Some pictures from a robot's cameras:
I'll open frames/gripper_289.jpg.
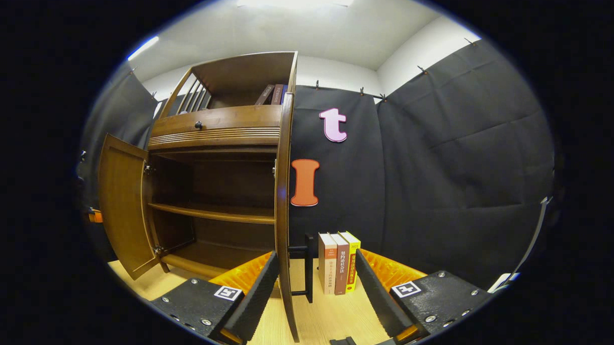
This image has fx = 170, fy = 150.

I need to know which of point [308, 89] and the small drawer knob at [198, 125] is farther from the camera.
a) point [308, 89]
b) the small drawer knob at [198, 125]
a)

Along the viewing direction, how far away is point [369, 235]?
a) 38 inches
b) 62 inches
a)

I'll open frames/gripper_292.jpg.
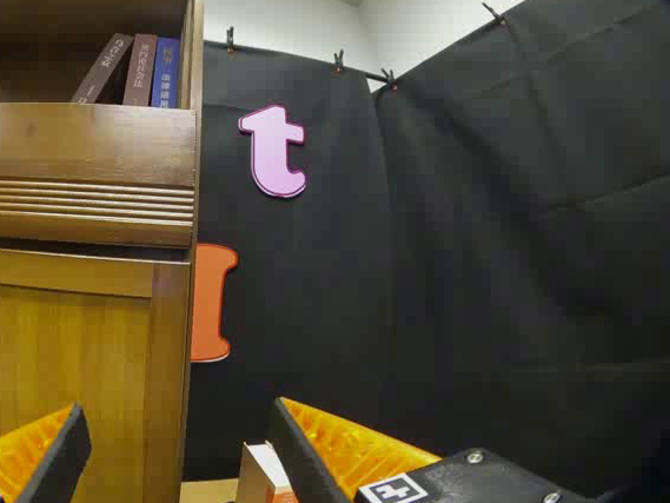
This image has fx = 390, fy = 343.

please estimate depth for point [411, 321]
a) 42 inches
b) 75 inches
a)

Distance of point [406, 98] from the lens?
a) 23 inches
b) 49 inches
b)

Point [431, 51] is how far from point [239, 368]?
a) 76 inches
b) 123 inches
a)

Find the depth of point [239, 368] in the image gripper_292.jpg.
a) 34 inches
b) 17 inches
a)

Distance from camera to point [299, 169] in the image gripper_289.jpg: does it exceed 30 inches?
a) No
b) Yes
b)

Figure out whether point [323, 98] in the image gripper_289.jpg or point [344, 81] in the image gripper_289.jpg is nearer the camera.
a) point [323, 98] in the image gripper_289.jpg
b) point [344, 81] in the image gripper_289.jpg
a)

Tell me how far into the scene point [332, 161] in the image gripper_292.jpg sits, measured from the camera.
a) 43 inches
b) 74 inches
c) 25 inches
a)

